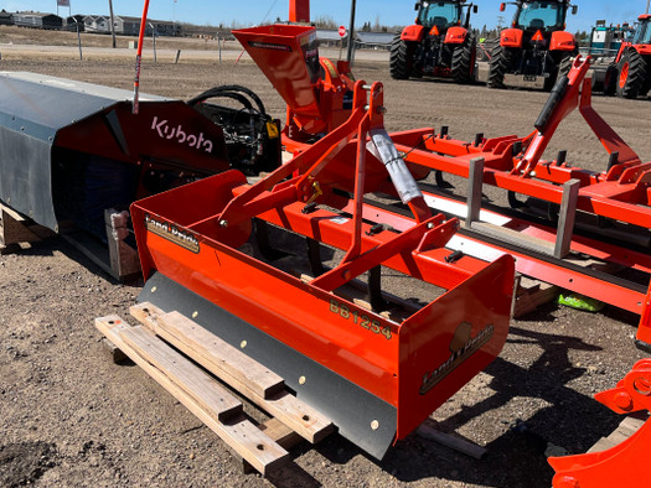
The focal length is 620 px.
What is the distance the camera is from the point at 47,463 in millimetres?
2821

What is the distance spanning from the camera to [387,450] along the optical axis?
2713 mm

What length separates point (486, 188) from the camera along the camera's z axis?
7721mm

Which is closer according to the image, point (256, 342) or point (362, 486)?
point (362, 486)

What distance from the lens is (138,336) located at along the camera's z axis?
11.8 feet

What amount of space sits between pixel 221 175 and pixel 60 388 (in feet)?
5.90

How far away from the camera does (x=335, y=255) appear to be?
5.41 metres

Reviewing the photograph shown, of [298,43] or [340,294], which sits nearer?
[340,294]

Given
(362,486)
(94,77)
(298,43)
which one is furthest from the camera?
(94,77)

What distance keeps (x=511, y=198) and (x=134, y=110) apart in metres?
3.96

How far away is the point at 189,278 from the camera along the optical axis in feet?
12.4

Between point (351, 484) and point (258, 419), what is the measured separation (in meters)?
0.65

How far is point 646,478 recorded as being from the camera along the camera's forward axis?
2039 millimetres

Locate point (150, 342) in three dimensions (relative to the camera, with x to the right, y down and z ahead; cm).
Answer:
(-101, 57, 355)

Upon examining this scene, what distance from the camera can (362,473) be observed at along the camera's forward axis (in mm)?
2877

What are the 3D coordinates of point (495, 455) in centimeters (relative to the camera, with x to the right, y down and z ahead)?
(83, 103, 303)

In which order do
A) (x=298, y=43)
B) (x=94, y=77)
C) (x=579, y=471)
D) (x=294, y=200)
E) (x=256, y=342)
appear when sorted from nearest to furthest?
(x=579, y=471)
(x=256, y=342)
(x=294, y=200)
(x=298, y=43)
(x=94, y=77)

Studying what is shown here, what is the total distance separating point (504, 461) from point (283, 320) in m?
1.28

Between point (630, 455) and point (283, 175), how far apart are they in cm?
243

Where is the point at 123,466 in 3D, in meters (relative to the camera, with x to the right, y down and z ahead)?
(-0.94, 1.03, 2.83)

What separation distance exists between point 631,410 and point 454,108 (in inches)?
508

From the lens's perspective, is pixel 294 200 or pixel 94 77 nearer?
pixel 294 200

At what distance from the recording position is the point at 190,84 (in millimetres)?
15721
